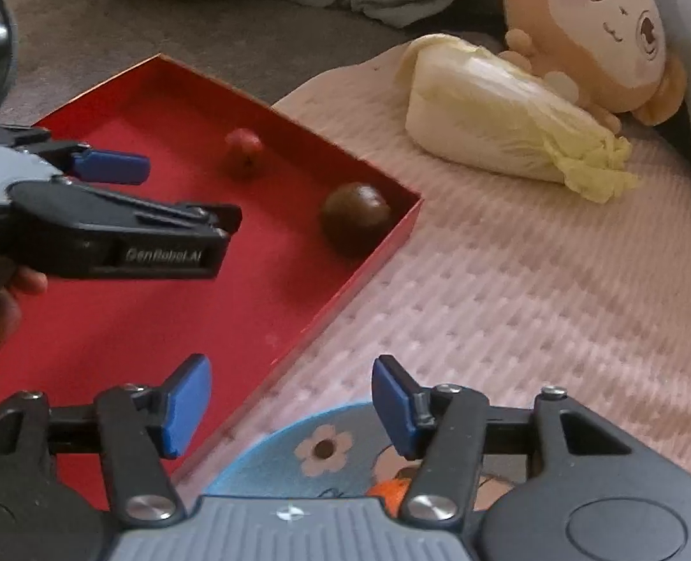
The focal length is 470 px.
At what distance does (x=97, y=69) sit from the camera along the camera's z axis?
14.61 inches

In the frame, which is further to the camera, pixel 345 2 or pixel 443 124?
pixel 345 2

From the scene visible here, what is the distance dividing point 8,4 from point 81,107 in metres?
0.427

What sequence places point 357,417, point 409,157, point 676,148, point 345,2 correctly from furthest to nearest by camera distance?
point 345,2, point 676,148, point 409,157, point 357,417

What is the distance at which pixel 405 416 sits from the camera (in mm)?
101

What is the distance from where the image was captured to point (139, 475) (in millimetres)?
63

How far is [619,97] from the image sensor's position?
13.70 inches

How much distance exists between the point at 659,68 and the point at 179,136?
41.8 centimetres

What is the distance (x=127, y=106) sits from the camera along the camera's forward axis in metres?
0.327

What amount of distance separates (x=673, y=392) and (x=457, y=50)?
26.8 cm

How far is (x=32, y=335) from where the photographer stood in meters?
0.221

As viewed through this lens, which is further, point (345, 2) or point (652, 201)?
point (345, 2)

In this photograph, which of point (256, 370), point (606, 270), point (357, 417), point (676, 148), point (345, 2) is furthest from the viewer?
point (345, 2)

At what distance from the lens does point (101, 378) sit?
21.7cm

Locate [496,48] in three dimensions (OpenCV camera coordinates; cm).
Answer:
(17.0, -24.7, 45.7)

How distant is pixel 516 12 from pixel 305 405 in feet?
1.182

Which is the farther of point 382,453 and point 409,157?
point 409,157

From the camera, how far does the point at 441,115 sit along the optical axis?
12.27 inches

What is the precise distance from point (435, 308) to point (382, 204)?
66mm

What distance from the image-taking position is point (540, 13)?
33.0cm

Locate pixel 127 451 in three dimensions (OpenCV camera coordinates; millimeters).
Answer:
(-35, 29, 69)

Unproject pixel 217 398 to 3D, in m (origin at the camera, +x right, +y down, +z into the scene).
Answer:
(-0.061, 0.058, 0.222)

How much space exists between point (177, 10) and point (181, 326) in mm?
399
